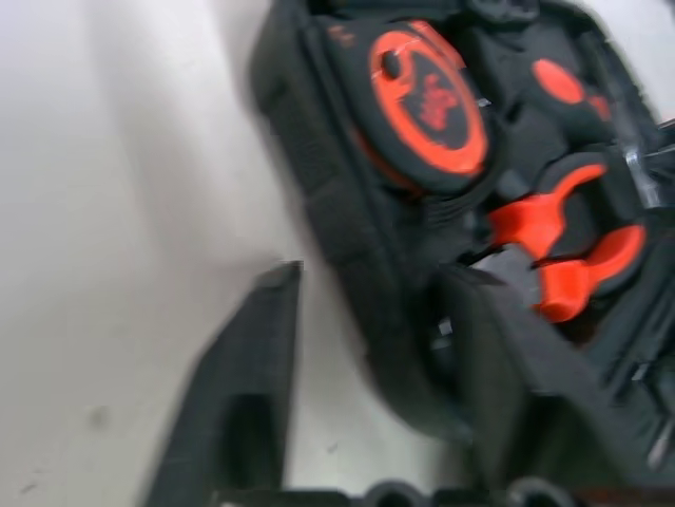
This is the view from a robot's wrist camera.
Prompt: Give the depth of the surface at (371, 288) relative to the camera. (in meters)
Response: Roughly 0.107 meters

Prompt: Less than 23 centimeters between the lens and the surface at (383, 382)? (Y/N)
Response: Y

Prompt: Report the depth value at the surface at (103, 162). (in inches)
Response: Roughly 3.8 inches

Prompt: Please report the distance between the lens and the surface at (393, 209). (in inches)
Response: Roughly 4.3 inches

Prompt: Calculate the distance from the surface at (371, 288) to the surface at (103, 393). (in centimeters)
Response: Roughly 6.4 centimeters

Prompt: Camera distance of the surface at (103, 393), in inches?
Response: Roughly 3.3 inches

